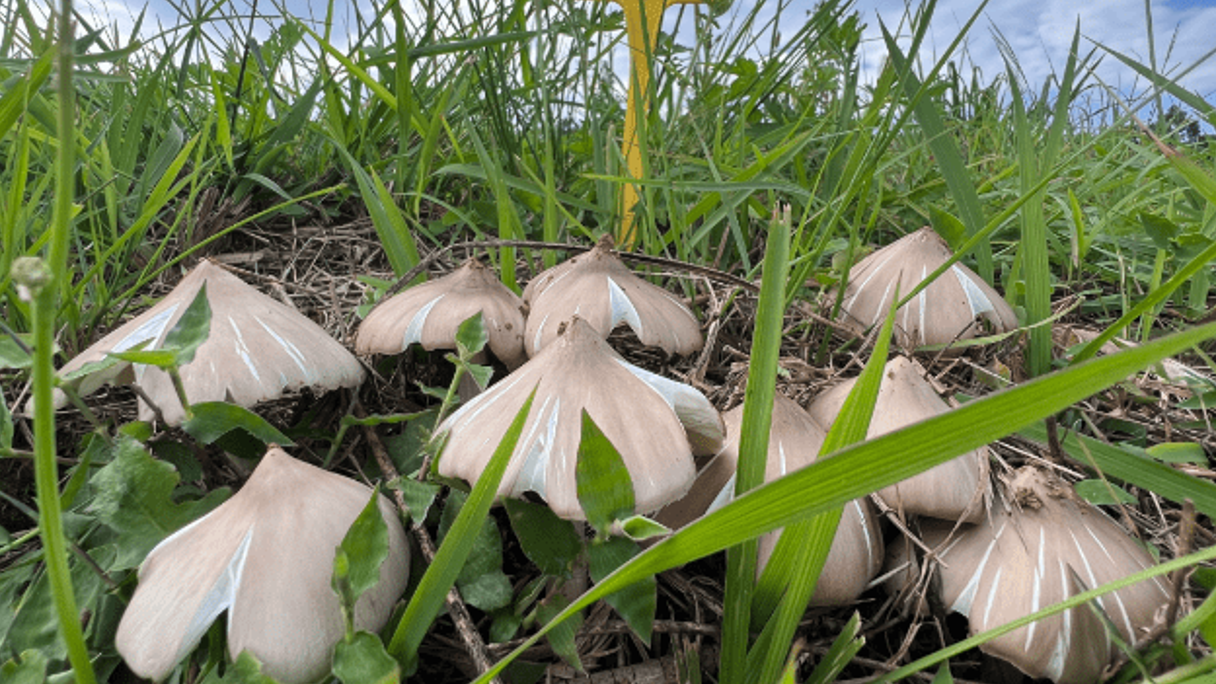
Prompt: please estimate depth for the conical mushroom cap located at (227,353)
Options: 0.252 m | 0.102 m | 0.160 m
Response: 0.252 m

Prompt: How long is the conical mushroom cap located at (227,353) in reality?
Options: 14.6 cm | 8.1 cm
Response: 8.1 cm

